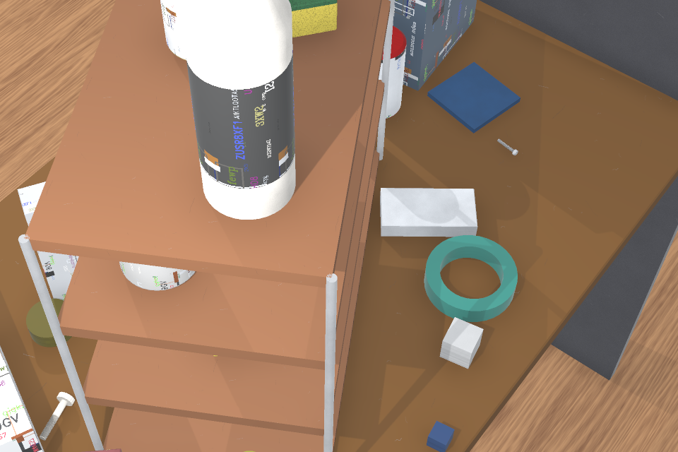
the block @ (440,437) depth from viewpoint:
1.2 metres
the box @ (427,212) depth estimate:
1.4 metres
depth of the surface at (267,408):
1.1 metres
